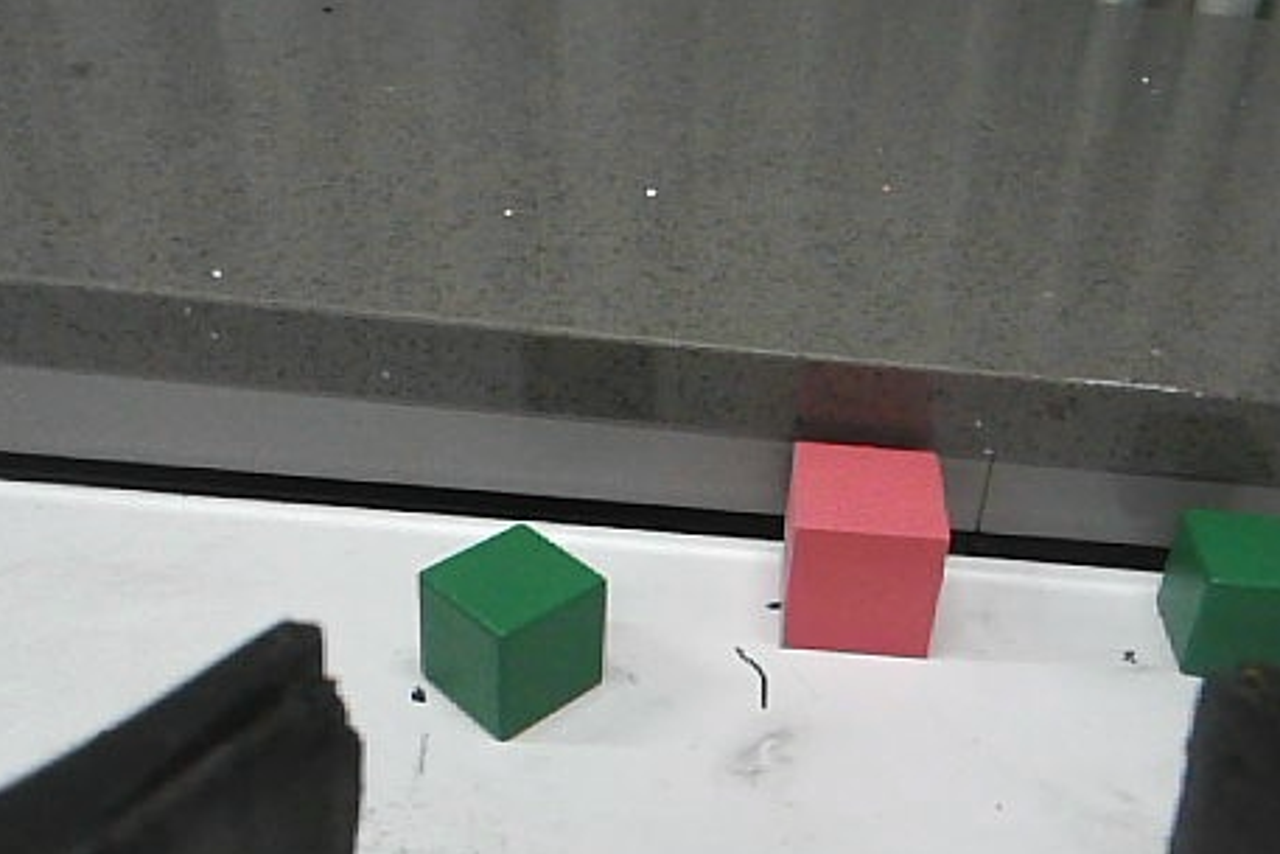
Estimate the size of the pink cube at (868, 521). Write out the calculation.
True size ≈ 8.0 cm
Opposite edges: (858, 649), (874, 448)
Size in pixels = √((874 - 858)² + (649 - 448)²) = 202 px
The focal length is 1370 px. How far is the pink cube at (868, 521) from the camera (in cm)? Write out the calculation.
Distance = focal length × true size / size in pixels = 1370 × 8.0 / 202 = 54.3 cm
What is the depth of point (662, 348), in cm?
55.1
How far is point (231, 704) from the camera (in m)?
0.087
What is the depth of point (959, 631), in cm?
56.0
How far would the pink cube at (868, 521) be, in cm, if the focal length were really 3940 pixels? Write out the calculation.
Distance = focal length × true size / size in pixels = 3940 × 8.0 / 202 = 156.0 cm
